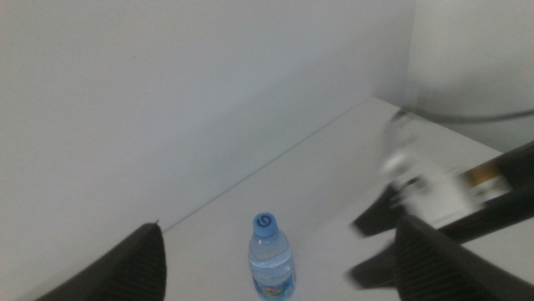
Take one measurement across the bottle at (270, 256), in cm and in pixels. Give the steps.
Physical span ≈ 5.9 cm
Edge pixels: (249, 259), (291, 254)
Span in pixels = √((291 − 249)² + (259 − 254)²) = 42 px
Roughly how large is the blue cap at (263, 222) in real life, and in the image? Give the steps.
Physical span ≈ 3.3 cm
Edge pixels: (262, 213), (267, 237)
Span in pixels = √((267 − 262)² + (237 − 213)²) = 25 px
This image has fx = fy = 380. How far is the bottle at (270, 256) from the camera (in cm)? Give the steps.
Depth = focal length × physical span ÷ span in pixels = 380 × 5.9 ÷ 42 = 53.4 cm
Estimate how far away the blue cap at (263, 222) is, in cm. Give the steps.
Depth = focal length × physical span ÷ span in pixels = 380 × 3.3 ÷ 25 = 50.2 cm
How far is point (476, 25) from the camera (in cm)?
82.3
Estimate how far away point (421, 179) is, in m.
0.30
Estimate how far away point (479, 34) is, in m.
0.83
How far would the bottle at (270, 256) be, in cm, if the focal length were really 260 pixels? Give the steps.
Depth = focal length × physical span ÷ span in pixels = 260 × 5.9 ÷ 42 = 36.5 cm
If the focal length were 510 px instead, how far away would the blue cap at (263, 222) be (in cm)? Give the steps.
Depth = focal length × physical span ÷ span in pixels = 510 × 3.3 ÷ 25 = 67.3 cm
